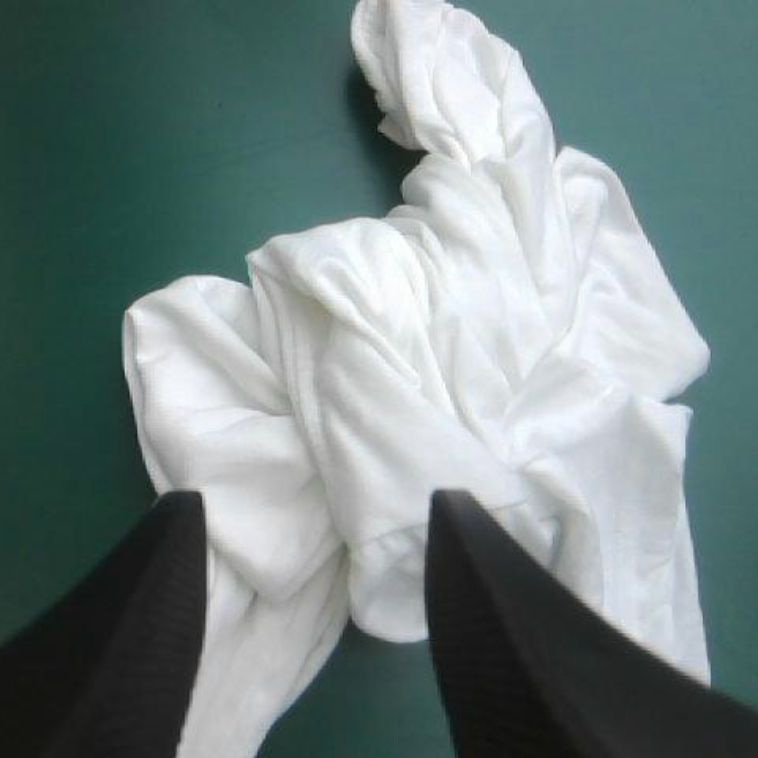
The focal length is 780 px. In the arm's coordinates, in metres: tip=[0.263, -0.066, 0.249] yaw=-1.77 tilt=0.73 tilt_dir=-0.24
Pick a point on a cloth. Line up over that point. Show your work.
Cloth: pixel (491, 340)
Going straight down, the gripper lands at: (309, 599)
Gap right in the picture ≈ 0.069 m
Gap up in the picture ≈ 0.088 m
Picture right, in the arm's axes = (cos(yaw), sin(yaw)) = (cos(-1.77), sin(-1.77)) = (-0.198, -0.980)
Picture up, in the arm's axes = (-sin(yaw), cos(yaw)) = (0.980, -0.198)
Move = gap right × picture right + gap up × picture up = 0.069 × (-0.198, -0.980) + 0.088 × (0.980, -0.198) = (0.073, -0.085) m
Goal = tip + move = (0.263, -0.066) + (0.073, -0.085) = (0.336, -0.151) m
Distance to move = √(0.073² + (-0.085)²) = 0.112 m
Lined up already (within 0.02 m)? 0.112 ≥ 0.02, so no
